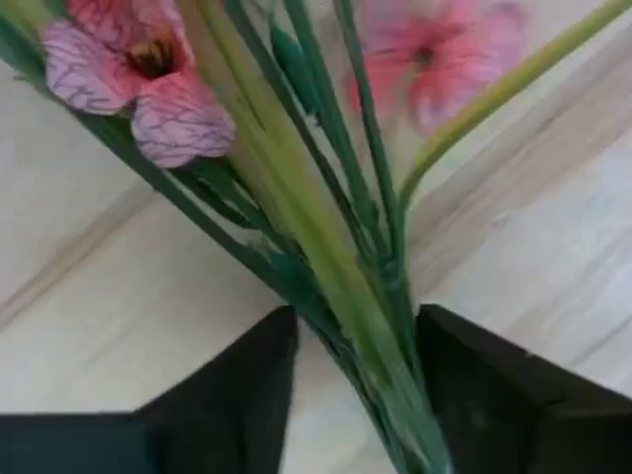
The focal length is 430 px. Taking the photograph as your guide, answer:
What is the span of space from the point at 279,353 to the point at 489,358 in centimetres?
3.8

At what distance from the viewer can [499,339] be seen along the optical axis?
0.080 meters

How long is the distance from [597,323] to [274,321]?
0.098 m

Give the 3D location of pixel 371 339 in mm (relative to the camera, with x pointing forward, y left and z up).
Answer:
(99, -13, -24)

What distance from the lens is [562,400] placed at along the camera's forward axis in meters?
0.058

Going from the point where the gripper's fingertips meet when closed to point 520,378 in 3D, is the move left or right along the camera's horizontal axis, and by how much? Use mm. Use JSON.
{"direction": "right", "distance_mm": 22}

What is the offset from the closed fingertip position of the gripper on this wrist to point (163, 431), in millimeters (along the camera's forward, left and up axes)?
(-73, 22, 3)

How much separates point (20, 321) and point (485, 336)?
0.396 ft

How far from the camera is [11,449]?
0.035 metres

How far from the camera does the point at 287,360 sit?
8.8cm

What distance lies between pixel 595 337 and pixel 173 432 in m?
0.130

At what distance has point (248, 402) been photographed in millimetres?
63

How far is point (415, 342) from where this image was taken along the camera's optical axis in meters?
0.103

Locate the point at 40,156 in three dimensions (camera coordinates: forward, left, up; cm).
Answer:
(10.1, 6.6, 1.9)

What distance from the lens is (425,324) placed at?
97 mm

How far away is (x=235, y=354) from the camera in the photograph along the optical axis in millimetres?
76

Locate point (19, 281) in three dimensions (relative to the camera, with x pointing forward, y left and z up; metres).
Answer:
(0.115, 0.081, -0.012)

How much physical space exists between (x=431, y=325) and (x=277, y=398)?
3.7cm

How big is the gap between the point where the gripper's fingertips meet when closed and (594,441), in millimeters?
66

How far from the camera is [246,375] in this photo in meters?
0.068

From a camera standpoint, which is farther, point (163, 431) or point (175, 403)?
point (175, 403)

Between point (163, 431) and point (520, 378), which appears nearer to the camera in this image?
point (163, 431)

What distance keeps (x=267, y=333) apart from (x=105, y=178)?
0.057 meters
